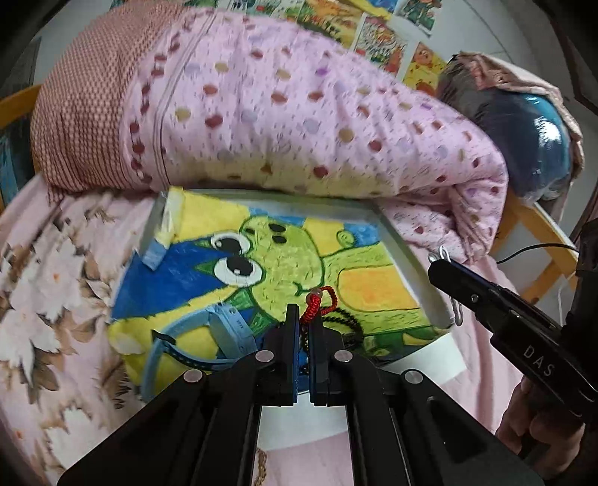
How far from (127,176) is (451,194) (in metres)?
0.55

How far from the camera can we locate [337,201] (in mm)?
363

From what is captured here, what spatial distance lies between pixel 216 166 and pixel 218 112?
0.07 m

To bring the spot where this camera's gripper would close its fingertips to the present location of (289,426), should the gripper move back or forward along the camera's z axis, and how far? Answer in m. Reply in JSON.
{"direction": "forward", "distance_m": 0.020}

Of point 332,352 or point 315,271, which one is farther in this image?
point 315,271

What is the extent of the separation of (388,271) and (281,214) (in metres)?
0.18

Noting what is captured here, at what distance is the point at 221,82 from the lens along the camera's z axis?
205 millimetres

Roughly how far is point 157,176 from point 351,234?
29.9 cm

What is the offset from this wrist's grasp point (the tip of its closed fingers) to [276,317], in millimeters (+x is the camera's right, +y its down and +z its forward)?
(-24, 31, 93)

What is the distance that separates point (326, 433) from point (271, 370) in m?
0.14

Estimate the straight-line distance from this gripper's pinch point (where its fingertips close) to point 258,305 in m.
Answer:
0.11

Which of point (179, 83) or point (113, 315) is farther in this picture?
point (179, 83)

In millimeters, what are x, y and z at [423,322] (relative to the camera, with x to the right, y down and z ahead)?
(160, 92, 257)

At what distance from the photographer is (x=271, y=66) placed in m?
0.22

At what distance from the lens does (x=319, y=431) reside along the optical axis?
5.97 inches

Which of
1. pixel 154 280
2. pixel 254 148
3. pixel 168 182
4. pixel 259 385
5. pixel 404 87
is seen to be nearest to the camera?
pixel 259 385

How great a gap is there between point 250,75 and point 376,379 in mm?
305

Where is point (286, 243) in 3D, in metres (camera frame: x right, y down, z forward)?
(-0.018, -0.012, 0.305)

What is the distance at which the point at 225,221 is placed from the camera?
294 millimetres

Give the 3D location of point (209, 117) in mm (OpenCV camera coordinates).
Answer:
(-99, -148, 207)

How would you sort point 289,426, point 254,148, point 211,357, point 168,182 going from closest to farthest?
point 289,426
point 211,357
point 254,148
point 168,182

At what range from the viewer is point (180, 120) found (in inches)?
7.82

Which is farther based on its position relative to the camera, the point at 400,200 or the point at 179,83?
the point at 400,200

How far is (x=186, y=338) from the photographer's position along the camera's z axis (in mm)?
177

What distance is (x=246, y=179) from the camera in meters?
0.28

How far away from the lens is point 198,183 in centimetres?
27.4

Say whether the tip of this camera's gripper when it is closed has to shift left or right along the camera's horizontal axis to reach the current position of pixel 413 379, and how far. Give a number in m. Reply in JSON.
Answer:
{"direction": "right", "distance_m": 0.038}
